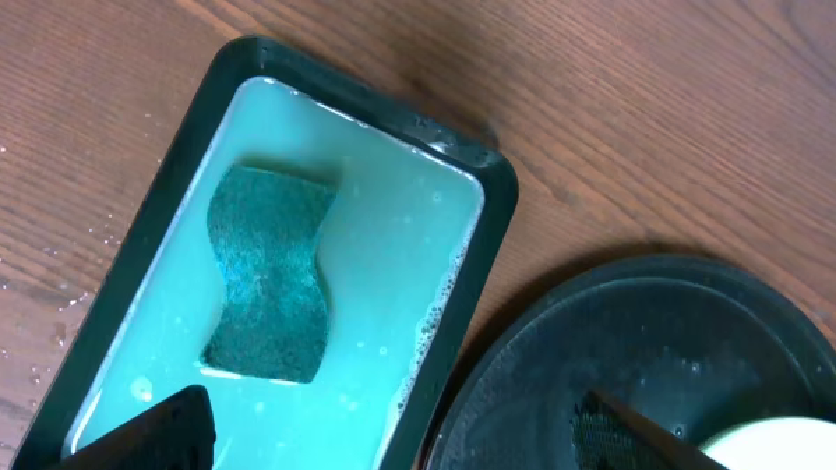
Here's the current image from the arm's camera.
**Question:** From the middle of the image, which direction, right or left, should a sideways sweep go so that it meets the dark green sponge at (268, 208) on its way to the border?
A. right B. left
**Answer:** B

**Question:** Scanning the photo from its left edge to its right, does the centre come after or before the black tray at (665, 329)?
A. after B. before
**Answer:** B

